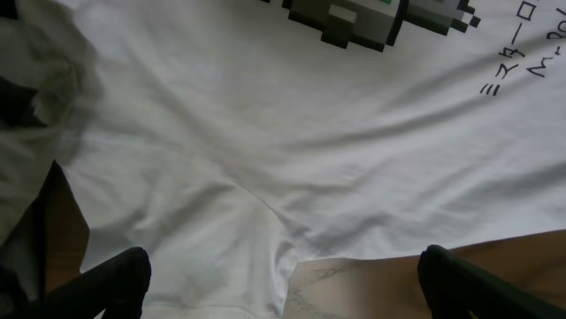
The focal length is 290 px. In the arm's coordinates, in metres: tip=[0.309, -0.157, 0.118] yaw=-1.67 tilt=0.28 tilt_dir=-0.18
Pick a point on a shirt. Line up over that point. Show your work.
Shirt: at (265, 133)
Spot straight below the gripper: (280, 174)
Error right in the picture ≈ -0.011 m
Error up in the picture ≈ 0.031 m
Picture right, in the arm's axes = (cos(yaw), sin(yaw)) = (cos(-1.67), sin(-1.67)) = (-0.099, -0.995)
Picture up, in the arm's axes = (-sin(yaw), cos(yaw)) = (0.995, -0.099)
Move = error right × picture right + error up × picture up = -0.011 × (-0.099, -0.995) + 0.031 × (0.995, -0.099) = (0.032, 0.008) m
Goal = tip + move = (0.309, -0.157) + (0.032, 0.008) = (0.341, -0.149) m
Length of the move = √(0.032² + 0.008²) = 0.033 m
Lined up already (within 0.02 m)? 0.033 ≥ 0.02, so no
